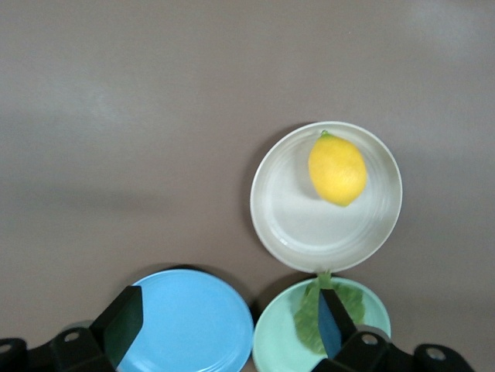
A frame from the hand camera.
Operator: Pulling the lemon toward the side edge of the photo it's closest to: left or right?
Robot: Right
Operator: If the lemon were pushed directly away from the centre of the photo, which way would it move in the image, right or left?
Robot: Right
